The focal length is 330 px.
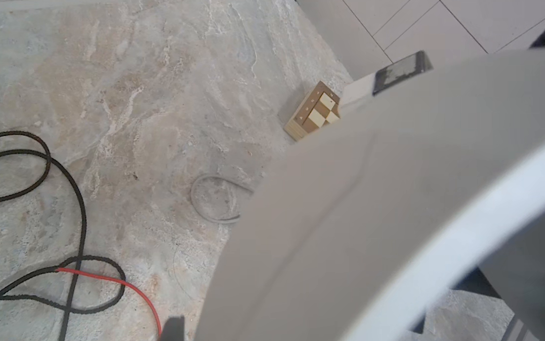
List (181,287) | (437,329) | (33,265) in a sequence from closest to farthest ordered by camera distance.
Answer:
1. (33,265)
2. (181,287)
3. (437,329)

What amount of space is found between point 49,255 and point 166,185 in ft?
0.493

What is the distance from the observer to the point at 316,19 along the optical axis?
2.678 ft

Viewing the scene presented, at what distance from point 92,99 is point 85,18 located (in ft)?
0.445

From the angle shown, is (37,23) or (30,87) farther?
(37,23)

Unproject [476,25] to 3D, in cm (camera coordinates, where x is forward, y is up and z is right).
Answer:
(64.7, 23.4, 33.3)

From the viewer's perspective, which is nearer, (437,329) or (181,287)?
(181,287)

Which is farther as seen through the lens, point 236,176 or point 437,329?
point 437,329

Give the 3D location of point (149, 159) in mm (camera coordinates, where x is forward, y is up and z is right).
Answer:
(400, 11, -158)

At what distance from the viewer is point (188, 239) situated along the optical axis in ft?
1.282

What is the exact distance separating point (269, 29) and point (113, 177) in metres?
0.435

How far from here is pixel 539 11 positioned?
598 mm

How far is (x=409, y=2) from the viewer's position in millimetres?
692

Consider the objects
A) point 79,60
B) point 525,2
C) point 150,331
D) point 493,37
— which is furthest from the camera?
point 493,37

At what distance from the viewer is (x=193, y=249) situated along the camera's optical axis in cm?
39.0

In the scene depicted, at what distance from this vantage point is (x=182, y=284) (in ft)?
1.205

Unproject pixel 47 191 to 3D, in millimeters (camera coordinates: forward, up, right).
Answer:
(316, -24, -243)

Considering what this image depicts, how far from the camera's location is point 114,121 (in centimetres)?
39.3

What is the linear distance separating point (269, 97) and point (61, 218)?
374 millimetres

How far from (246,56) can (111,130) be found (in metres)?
0.291

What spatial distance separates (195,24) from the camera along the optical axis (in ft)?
1.795

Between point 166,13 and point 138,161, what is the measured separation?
27.2 centimetres

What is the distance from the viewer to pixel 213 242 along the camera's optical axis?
16.06 inches
